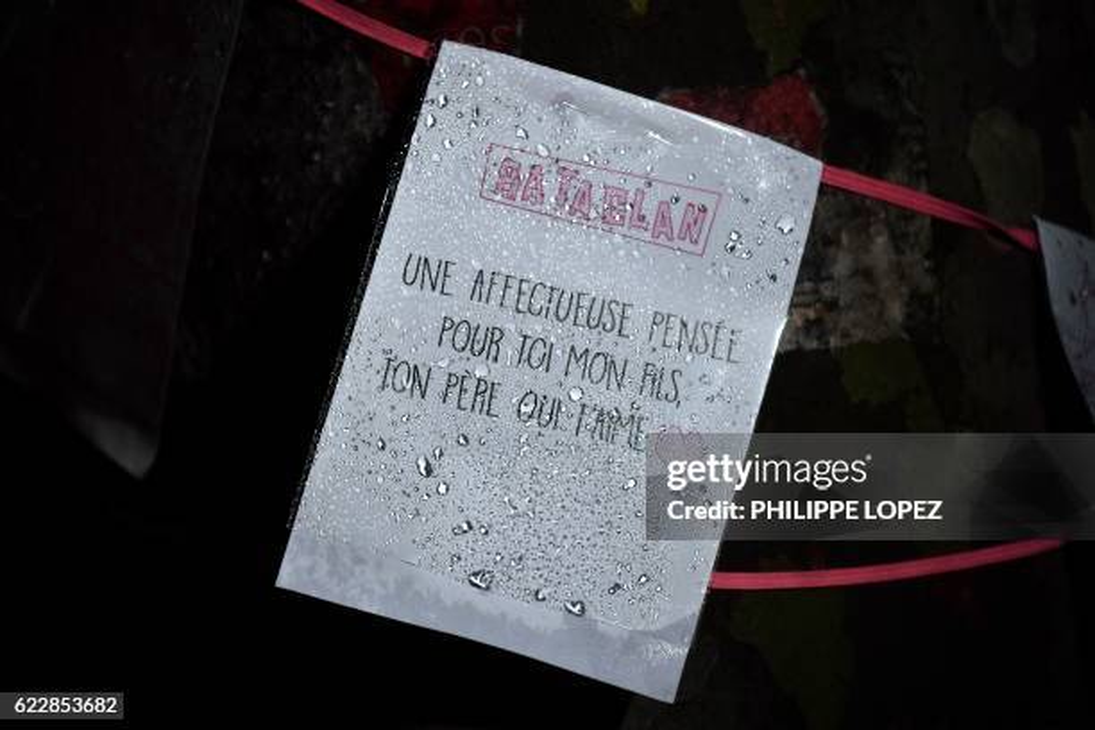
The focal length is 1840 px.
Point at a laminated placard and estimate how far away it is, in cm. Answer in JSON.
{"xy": [546, 365], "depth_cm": 64.4}
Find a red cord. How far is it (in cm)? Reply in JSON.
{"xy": [879, 568], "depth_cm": 70.9}
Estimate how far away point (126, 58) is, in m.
0.674
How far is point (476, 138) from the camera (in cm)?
64.1
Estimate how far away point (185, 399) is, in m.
0.677
